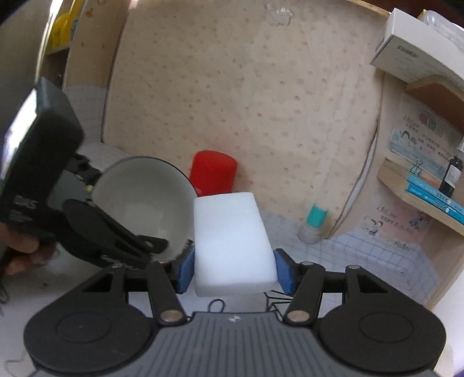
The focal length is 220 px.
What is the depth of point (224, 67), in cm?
32.8
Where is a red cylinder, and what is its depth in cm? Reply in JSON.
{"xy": [213, 170], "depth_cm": 34.0}
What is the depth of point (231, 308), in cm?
19.6
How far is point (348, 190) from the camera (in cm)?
33.3
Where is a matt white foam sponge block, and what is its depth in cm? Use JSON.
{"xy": [234, 255], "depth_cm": 13.2}
